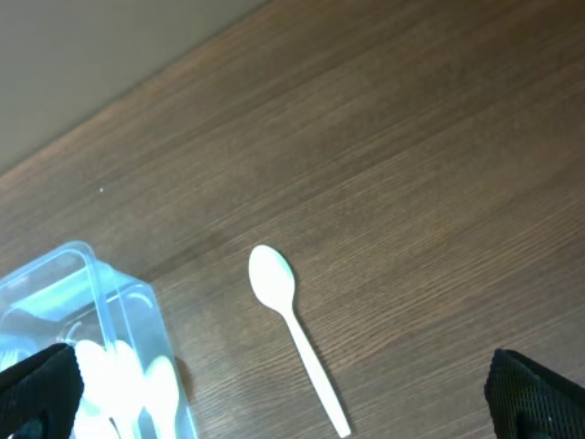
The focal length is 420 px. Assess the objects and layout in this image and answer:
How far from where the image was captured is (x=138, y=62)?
477 mm

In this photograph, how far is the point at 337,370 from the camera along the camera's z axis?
1.091 ft

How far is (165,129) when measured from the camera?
462 millimetres

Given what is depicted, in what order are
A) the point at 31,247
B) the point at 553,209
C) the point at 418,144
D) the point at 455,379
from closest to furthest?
the point at 455,379, the point at 553,209, the point at 418,144, the point at 31,247

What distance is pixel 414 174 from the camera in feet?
1.22

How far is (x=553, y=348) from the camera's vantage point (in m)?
0.30

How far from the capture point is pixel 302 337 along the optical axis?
0.35 m

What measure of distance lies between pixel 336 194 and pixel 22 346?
12.59 inches

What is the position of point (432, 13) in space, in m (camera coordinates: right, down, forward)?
(0.142, -0.208, 0.423)

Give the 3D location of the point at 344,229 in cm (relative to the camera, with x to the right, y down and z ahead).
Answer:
(4.5, 0.8, 37.1)

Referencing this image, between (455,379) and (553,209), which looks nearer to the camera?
(455,379)

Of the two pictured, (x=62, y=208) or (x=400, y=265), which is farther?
(x=62, y=208)

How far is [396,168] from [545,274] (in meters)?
0.14

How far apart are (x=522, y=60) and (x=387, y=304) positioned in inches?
9.98

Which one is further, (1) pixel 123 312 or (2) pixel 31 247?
(2) pixel 31 247

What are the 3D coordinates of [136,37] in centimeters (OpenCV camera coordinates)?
(-17.0, -19.9, 45.0)

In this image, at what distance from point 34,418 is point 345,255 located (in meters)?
0.30

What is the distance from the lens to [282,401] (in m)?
0.34

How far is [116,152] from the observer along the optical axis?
46.9 cm

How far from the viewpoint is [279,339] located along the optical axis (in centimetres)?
35.2

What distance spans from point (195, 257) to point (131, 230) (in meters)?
0.08

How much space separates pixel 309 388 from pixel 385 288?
0.327 feet

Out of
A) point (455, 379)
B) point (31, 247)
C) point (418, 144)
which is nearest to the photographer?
point (455, 379)
